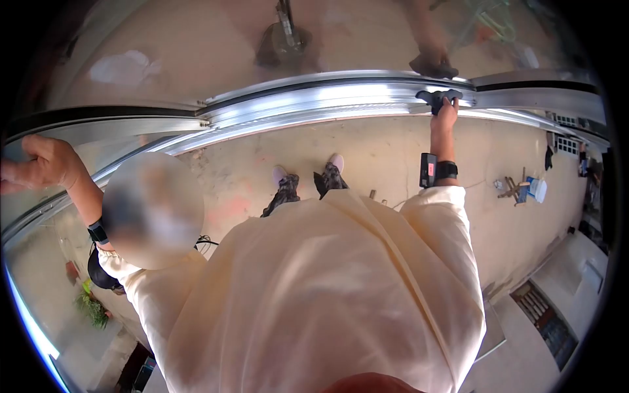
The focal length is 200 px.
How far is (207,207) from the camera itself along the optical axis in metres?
1.46

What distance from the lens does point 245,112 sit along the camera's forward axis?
572 mm

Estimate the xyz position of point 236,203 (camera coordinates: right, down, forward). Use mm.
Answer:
(-539, 39, 1454)

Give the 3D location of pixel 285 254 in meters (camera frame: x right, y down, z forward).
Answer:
(-0.027, 0.070, 0.245)

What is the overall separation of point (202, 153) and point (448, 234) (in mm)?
1460

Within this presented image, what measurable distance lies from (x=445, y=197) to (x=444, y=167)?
70 mm

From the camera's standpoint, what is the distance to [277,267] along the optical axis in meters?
0.23

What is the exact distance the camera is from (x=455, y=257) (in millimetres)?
221

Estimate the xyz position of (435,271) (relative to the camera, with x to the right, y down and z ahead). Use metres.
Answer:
(0.159, 0.091, 0.204)

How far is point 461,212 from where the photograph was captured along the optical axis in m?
0.32

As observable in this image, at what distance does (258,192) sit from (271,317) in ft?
4.25

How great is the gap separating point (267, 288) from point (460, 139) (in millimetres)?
1641

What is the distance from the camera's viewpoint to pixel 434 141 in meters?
0.37

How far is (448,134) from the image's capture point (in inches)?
13.51

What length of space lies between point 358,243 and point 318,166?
111.4 cm

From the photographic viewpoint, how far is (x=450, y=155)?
340 millimetres

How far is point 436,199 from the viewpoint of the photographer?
32.9cm
